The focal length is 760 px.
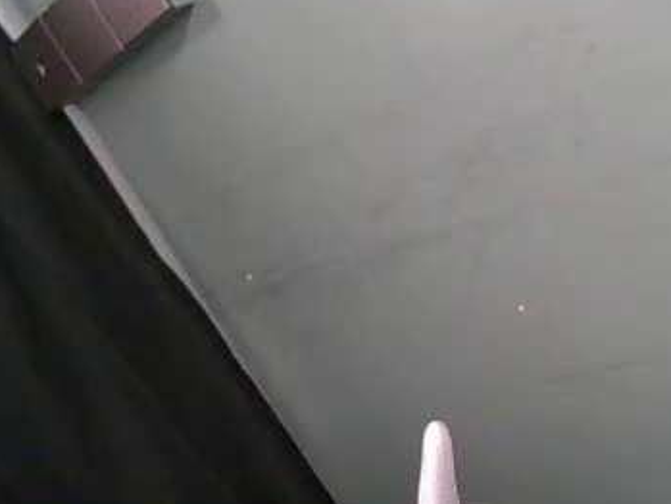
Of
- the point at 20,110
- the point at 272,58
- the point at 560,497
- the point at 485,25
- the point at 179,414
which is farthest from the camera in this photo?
the point at 179,414

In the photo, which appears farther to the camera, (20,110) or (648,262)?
(20,110)

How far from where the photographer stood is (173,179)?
0.943m

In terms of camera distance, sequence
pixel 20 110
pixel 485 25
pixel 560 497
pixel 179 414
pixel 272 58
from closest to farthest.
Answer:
1. pixel 485 25
2. pixel 272 58
3. pixel 560 497
4. pixel 20 110
5. pixel 179 414

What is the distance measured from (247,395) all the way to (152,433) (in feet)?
0.423

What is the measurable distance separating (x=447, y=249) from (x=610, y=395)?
0.747 feet

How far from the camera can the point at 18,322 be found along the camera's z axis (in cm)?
93.3

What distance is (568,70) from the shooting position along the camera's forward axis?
64.3 centimetres

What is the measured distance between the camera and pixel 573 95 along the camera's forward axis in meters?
0.651

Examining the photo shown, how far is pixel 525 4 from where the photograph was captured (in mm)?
636

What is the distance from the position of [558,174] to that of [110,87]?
54.2 cm

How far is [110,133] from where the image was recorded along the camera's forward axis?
0.961 metres

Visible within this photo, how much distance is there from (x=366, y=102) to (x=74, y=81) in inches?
14.25

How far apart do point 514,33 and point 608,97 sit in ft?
0.324

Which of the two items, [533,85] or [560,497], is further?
[560,497]

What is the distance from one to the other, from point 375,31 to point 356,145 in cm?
12.1

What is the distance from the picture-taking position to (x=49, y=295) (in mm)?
950

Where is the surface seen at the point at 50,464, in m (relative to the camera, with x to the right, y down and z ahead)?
(-0.345, 0.259, 0.943)

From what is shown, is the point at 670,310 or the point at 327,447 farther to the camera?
the point at 327,447

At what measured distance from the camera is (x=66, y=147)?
95.1cm

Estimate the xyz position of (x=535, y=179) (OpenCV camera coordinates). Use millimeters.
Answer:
(189, -68, 704)

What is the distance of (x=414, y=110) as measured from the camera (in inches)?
28.94

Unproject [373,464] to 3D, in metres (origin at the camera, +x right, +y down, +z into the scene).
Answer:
(0.052, 0.280, 0.996)
